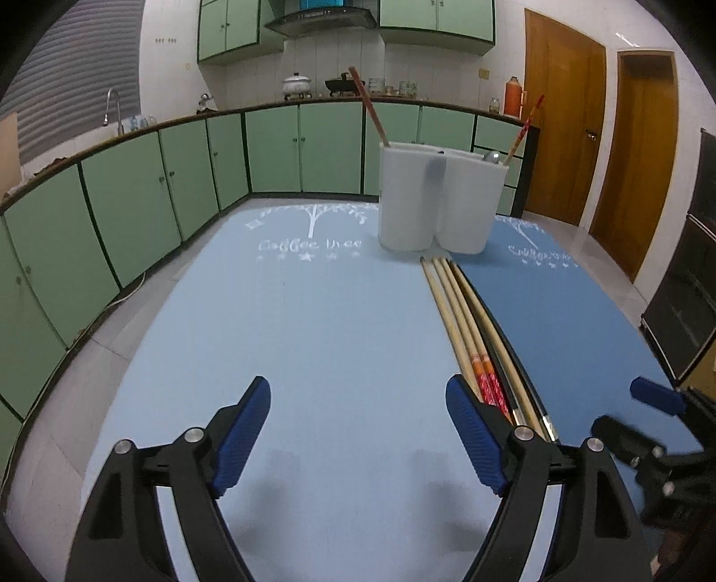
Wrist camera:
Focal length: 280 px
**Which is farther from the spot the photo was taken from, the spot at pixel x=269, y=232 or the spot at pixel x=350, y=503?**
the spot at pixel x=269, y=232

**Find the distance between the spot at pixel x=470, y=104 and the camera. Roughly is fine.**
~166cm

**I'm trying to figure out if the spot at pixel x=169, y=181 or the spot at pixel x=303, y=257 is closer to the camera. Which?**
the spot at pixel x=303, y=257

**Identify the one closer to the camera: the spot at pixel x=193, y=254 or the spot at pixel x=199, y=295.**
the spot at pixel x=199, y=295

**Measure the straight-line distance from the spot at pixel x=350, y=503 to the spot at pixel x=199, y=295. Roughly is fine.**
~24cm

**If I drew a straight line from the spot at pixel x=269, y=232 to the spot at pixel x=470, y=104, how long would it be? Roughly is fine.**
~227cm

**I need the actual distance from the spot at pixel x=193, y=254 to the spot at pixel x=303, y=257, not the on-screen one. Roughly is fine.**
~137cm

